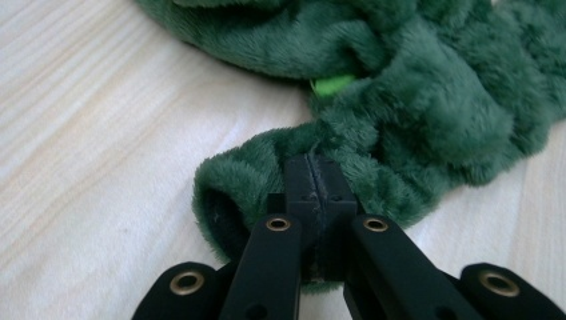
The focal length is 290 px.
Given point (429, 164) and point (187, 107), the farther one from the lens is point (187, 107).
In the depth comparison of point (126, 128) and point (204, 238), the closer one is point (204, 238).
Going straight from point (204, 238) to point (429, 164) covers 7.6 cm.
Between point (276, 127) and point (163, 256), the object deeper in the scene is point (276, 127).
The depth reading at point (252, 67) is 13.1 cm.
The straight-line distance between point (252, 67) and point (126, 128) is 6.0 cm.
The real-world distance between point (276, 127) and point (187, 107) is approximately 4.0 cm.
